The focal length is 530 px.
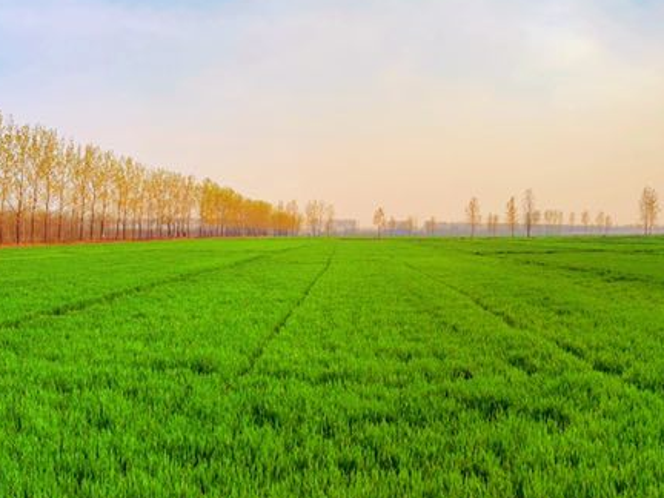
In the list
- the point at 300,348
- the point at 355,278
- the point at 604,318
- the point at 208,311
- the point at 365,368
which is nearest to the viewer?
the point at 365,368

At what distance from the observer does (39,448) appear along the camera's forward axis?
521 centimetres

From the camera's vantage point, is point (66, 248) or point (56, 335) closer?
point (56, 335)

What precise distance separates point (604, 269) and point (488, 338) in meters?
21.8

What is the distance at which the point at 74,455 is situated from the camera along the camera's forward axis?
16.4ft

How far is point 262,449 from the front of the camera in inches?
198

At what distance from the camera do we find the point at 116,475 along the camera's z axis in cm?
454

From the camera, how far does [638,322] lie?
480 inches

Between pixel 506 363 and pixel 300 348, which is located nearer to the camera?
pixel 506 363

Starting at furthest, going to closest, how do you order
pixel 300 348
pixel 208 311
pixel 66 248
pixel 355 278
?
pixel 66 248, pixel 355 278, pixel 208 311, pixel 300 348

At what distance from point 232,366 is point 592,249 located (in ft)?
185

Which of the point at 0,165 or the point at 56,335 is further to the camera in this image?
the point at 0,165

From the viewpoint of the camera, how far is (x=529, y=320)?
42.1 feet

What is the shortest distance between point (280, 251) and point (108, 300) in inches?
1699

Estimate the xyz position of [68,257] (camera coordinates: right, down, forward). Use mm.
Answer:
(-20778, 665, 43727)

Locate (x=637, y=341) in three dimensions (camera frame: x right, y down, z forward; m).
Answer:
(6.01, 1.83, 9.89)

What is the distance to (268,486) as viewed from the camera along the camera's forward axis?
14.0 feet

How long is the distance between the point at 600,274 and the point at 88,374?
997 inches

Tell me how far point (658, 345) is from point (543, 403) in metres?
4.99

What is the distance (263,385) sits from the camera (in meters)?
7.48

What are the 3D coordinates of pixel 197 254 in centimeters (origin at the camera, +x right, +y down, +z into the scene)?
(-1246, 51, 5075)

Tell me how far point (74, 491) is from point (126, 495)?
449 mm

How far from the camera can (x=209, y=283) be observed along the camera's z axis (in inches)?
914
